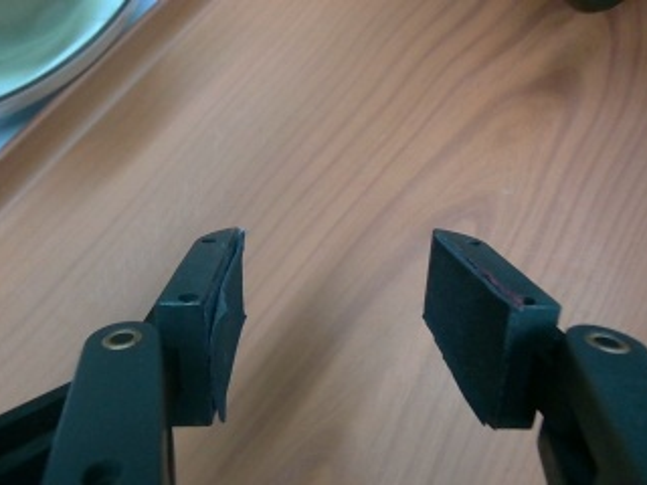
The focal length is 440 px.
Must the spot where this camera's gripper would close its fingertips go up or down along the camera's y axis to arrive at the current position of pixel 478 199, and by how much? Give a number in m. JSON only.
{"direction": "up", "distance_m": 0.024}

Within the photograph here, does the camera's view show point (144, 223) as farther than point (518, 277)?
Yes

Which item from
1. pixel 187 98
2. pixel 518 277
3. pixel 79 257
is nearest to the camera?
pixel 518 277

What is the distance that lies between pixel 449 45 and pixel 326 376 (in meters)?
0.145

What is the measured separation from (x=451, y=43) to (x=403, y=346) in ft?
0.422

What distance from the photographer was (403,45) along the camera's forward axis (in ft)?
0.607

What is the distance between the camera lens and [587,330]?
0.073m

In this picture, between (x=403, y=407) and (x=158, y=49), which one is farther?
(x=158, y=49)

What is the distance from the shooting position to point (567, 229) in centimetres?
17.2

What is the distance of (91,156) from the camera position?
0.498 feet

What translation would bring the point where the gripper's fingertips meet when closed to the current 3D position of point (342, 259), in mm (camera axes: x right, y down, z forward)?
(5, -2, 41)

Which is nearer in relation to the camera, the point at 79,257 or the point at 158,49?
the point at 79,257

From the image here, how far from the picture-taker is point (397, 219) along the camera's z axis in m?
0.162

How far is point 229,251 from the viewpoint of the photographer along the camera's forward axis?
0.092 metres

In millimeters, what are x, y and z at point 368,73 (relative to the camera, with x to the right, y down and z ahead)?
(18, -68, 179)

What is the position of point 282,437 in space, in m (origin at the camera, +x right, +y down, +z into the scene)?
(-0.013, 0.061, 0.135)

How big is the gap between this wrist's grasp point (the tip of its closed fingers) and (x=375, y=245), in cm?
4.8

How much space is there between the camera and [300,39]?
7.04 inches

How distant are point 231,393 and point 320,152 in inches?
3.57

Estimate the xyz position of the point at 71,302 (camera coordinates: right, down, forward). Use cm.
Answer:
(-8.2, 1.9, 13.7)

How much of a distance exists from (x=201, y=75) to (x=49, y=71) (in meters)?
0.054

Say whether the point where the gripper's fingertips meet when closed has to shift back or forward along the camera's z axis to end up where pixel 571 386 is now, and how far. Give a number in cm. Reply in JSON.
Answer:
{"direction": "back", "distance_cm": 4.7}

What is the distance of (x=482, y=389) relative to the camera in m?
0.083

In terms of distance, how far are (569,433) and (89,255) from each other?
0.139 meters

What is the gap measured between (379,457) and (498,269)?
8.3 centimetres

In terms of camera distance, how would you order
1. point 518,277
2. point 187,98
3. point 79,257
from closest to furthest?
point 518,277 < point 79,257 < point 187,98

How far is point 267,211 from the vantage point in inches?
6.14
